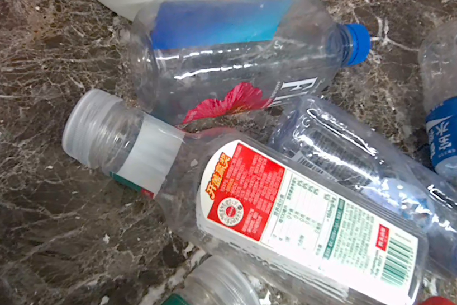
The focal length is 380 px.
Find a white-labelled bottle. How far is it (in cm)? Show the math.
Location: (244, 203)
Edges: (72, 112), (417, 293)
Apparent size = sqrt((417 - 72)^2 + (293 - 112)^2) = 390 px
Physical size: about 20.0 cm
Distance = focal length * physical size / apparent size = 380 * 20.0 / 390 = 19.5 cm
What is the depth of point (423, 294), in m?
0.280
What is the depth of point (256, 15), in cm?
23.7
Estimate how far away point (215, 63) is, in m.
0.218
